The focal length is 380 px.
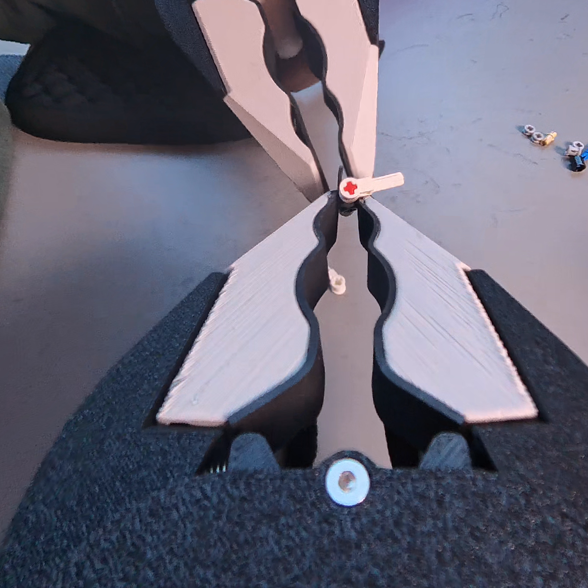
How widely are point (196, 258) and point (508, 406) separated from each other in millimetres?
185

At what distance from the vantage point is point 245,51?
14.5cm

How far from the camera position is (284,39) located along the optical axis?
0.575 feet

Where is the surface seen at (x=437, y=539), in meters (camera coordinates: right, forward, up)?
(0.018, 0.050, -0.029)

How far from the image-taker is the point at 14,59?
1.057 feet

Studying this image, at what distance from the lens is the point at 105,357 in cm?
20.5

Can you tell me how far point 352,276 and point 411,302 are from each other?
0.123 meters

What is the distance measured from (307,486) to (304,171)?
4.71 inches

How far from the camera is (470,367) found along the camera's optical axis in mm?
71

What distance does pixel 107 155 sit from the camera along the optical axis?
25.9 cm

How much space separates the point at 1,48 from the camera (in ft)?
1.090

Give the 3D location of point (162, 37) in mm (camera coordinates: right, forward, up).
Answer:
(-94, 274, 191)

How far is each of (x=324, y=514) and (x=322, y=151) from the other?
0.750ft

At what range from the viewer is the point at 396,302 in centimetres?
8.6

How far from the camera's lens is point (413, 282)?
0.090 meters

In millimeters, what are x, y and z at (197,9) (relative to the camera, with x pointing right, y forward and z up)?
(-38, 146, 116)
